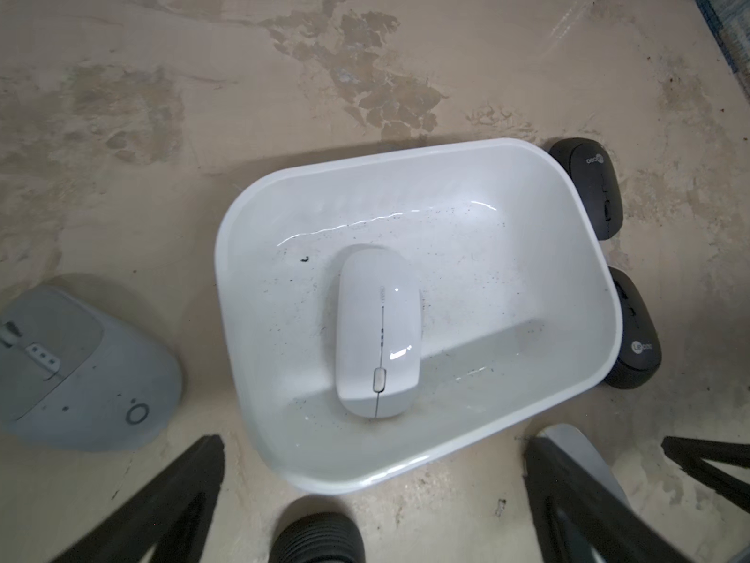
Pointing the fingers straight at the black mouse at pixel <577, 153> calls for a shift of 19 cm to the right and 5 cm up.
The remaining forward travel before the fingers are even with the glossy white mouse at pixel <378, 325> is 10 cm.
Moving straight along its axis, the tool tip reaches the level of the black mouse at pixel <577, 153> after 25 cm.
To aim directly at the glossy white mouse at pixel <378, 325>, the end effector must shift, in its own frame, down.
